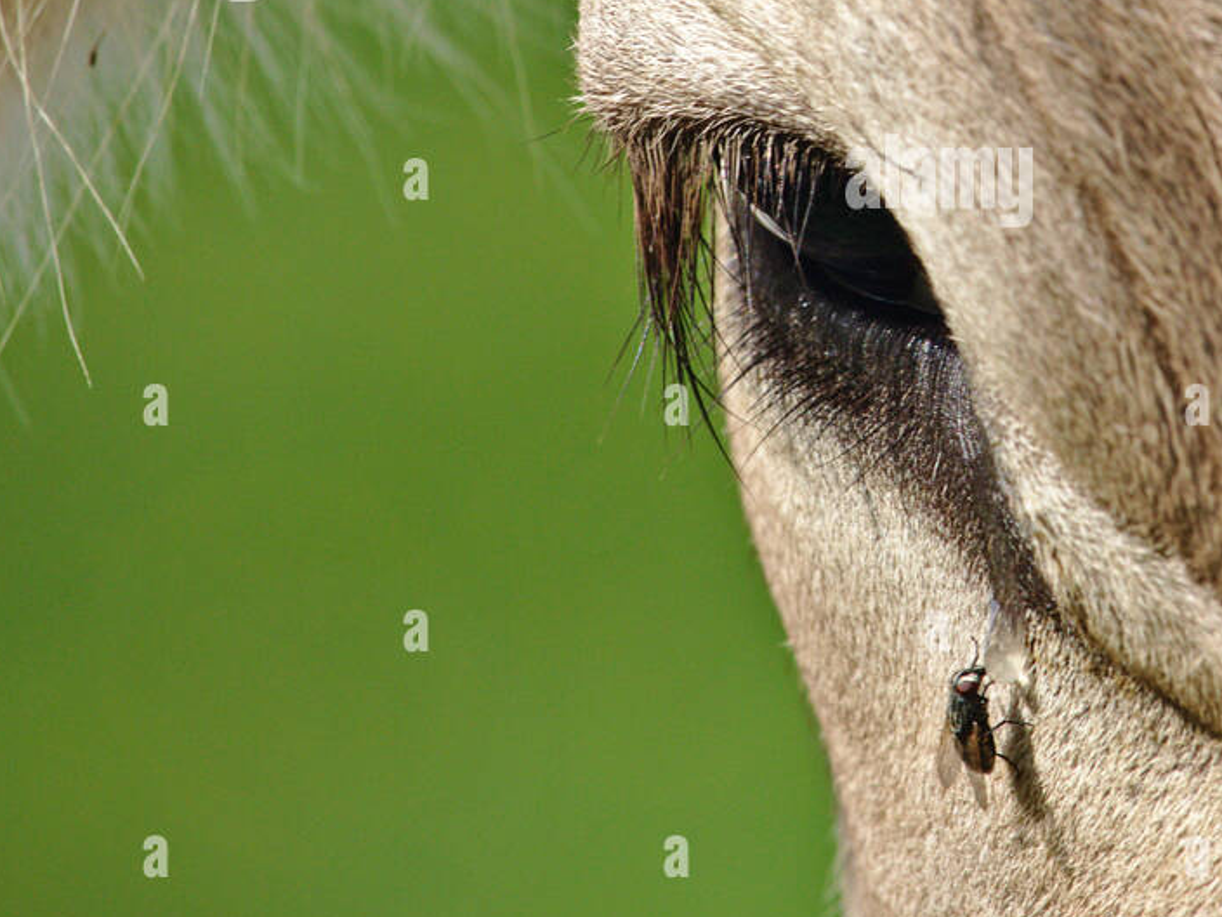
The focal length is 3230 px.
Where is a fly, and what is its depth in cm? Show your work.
Position in the image: (978, 707)
Endpoints: (981, 803), (998, 601)
Size in pixels = sqrt((998 - 981)**2 + (803 - 601)**2) = 203 px
Real size ~ 1.2 cm
Distance from the camera = focal length * real size / size in pixels = 3230 * 1.2 / 203 = 19.1 cm
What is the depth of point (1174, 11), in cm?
16.0
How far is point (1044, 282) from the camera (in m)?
0.17
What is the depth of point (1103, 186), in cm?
16.3
